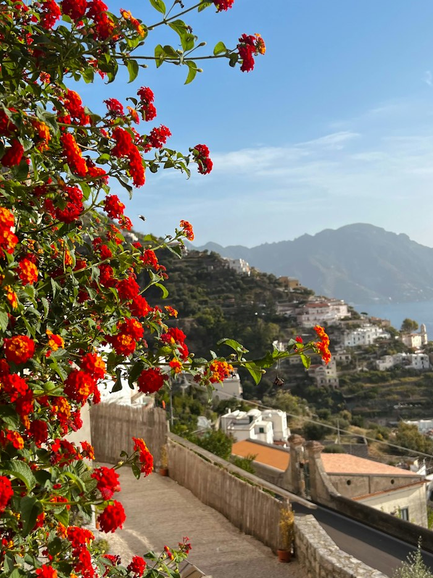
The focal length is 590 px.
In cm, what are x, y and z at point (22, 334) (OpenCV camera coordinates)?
(-60, 14, 183)

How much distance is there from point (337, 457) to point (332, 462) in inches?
42.2

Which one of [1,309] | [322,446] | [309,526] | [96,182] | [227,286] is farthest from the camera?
[227,286]

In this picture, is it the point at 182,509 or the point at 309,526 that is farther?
the point at 182,509

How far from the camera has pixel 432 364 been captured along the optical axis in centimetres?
6219

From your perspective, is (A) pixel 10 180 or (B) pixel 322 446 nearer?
(A) pixel 10 180

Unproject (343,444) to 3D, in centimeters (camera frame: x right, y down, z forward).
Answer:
(605, 741, 2849)

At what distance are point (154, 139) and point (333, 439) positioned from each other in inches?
1471

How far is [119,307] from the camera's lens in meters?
2.06

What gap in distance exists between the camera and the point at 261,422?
105 feet

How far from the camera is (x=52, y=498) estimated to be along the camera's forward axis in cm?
157

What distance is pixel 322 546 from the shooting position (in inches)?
272

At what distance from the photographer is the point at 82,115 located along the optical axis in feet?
6.67

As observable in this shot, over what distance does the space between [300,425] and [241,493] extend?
31.9 metres

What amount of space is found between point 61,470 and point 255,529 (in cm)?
720

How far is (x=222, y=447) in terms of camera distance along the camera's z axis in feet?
39.4

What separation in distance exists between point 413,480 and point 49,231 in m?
17.1

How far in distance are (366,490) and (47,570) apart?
53.2ft

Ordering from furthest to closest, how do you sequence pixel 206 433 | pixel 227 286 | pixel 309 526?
pixel 227 286 → pixel 206 433 → pixel 309 526

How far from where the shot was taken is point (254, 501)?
27.0 feet

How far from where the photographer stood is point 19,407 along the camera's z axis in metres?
1.47

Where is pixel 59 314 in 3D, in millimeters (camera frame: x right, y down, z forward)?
(-542, 88, 2035)

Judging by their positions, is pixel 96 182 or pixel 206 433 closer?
pixel 96 182
